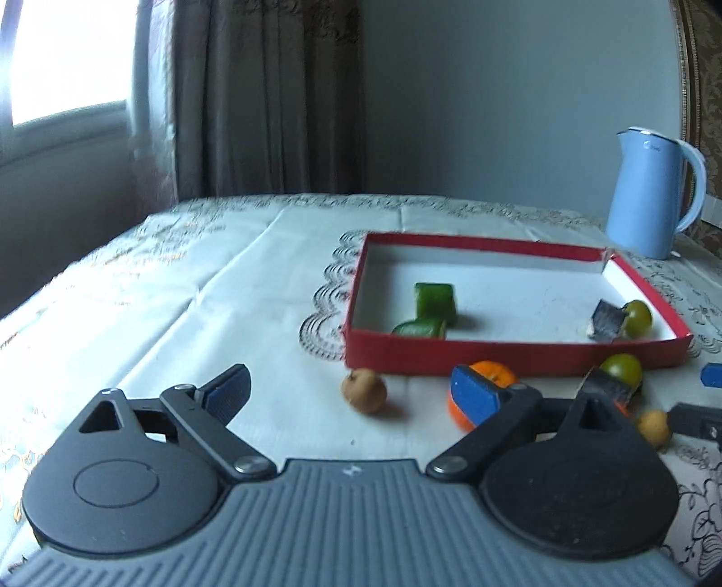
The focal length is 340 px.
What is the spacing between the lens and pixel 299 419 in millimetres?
186

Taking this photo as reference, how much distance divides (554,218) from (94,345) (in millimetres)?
759

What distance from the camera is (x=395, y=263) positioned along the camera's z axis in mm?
372

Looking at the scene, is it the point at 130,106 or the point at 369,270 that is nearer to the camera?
the point at 369,270

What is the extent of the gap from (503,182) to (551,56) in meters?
0.551

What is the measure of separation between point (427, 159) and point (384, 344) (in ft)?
3.872

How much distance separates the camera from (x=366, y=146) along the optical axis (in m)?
1.311

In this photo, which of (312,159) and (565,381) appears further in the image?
(312,159)

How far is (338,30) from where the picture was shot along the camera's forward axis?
3.425 feet

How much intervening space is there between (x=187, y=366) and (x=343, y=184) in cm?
120.9

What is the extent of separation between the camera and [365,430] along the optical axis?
0.179 m

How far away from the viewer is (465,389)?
122 millimetres

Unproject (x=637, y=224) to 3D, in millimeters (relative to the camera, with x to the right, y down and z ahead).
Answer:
(513, -112, 432)

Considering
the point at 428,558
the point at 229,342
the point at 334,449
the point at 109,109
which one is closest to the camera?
the point at 428,558

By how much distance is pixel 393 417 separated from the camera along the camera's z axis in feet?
0.615

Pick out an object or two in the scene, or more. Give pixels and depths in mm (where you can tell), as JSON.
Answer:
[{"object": "brown fruit", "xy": [364, 391], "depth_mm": 182}, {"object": "red box", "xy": [510, 355], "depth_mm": 197}, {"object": "embroidered tablecloth", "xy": [181, 294], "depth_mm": 317}, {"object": "blue kettle", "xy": [650, 192]}, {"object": "green fruit", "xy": [637, 313], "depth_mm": 227}]

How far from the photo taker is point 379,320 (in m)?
0.277

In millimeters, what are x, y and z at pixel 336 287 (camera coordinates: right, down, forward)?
(-15, 1, 332)
